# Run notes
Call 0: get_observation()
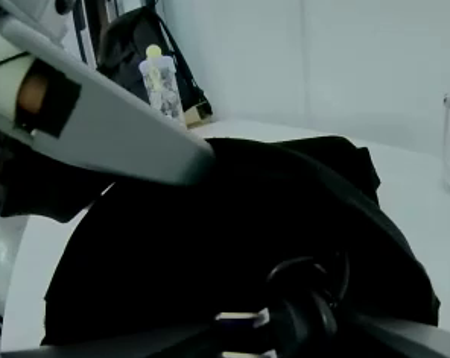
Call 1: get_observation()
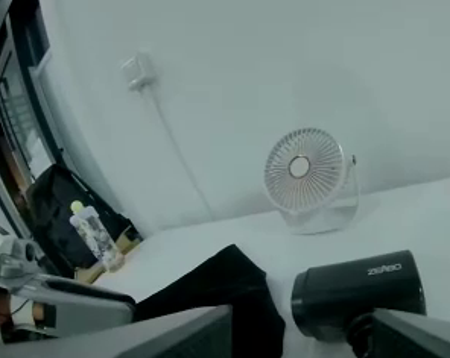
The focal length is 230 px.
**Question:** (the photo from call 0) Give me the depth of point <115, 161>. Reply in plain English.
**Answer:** From the lens, point <115, 161> is about 8.7 cm away.

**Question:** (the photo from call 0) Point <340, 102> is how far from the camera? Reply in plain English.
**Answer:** Looking through the camera, point <340, 102> is about 46.7 cm away.

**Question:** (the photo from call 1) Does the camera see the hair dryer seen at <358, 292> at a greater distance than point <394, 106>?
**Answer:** Nope.

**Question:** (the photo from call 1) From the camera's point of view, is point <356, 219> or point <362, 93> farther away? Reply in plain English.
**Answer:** Of point <362, 93> and point <356, 219>, the camera is farther from point <362, 93>.

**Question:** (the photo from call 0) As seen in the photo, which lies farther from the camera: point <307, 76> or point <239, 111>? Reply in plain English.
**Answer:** Of point <307, 76> and point <239, 111>, the one with the larger depth is point <239, 111>.

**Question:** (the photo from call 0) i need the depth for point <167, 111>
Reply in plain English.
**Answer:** The camera sees point <167, 111> at a depth of 60.8 cm.

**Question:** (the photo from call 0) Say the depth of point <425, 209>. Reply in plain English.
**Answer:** Point <425, 209> has a depth from the camera of 17.8 cm.

